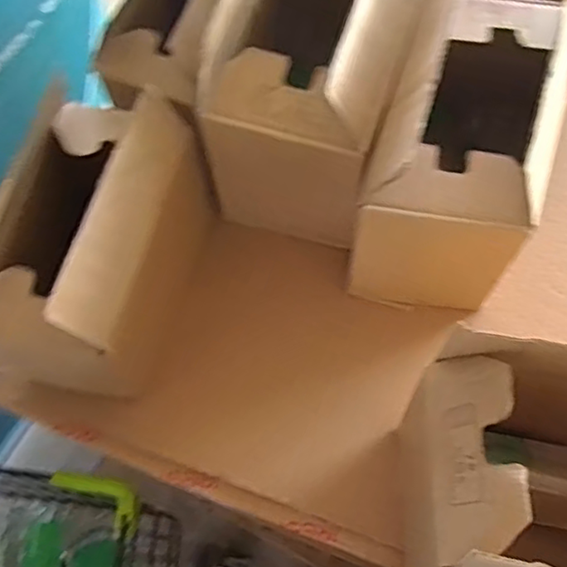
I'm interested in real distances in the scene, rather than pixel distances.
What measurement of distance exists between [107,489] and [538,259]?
0.469 meters

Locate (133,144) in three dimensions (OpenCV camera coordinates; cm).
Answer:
(-9.9, -9.3, 44.7)

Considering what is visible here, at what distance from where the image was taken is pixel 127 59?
0.532 metres

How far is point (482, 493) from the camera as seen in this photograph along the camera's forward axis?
323 mm

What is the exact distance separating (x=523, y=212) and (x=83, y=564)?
2.062ft

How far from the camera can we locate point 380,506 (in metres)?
0.497

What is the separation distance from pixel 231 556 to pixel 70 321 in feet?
2.953

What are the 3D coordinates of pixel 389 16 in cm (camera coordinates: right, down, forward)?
(8.6, -20.5, 48.6)

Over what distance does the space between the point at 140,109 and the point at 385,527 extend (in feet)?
1.220

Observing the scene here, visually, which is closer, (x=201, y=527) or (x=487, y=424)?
(x=487, y=424)

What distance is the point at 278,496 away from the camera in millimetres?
511

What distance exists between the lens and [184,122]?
0.485 m

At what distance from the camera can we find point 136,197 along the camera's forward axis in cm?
45.3

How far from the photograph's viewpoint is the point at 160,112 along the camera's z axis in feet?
1.512

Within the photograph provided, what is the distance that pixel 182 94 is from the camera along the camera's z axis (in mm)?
504

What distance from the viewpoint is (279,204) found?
0.634 m

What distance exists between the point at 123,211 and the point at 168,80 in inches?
4.76

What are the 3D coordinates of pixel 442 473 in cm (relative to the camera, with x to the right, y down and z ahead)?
(9.6, 11.4, 34.7)

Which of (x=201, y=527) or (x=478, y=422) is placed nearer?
(x=478, y=422)

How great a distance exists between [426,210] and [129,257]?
0.709 ft
